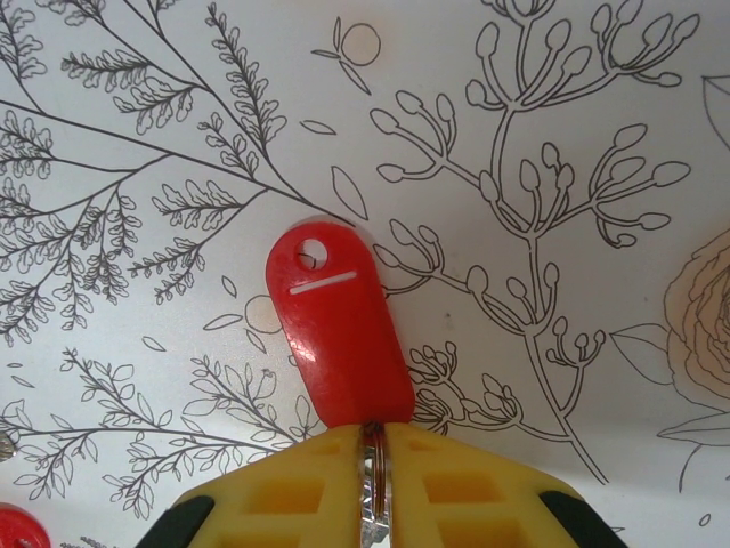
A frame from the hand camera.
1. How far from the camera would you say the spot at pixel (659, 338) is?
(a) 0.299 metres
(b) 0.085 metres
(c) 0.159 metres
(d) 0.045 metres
(b) 0.085 metres
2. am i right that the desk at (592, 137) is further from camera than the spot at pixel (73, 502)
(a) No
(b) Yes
(a) No
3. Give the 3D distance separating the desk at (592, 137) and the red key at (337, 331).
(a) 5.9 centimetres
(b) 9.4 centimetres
(a) 5.9 centimetres
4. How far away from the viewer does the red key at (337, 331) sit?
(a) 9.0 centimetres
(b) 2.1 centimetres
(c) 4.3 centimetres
(a) 9.0 centimetres
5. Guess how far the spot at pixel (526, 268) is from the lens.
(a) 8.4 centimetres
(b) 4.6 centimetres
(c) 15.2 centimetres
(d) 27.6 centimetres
(a) 8.4 centimetres
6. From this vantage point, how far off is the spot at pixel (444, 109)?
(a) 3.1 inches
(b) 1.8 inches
(a) 3.1 inches
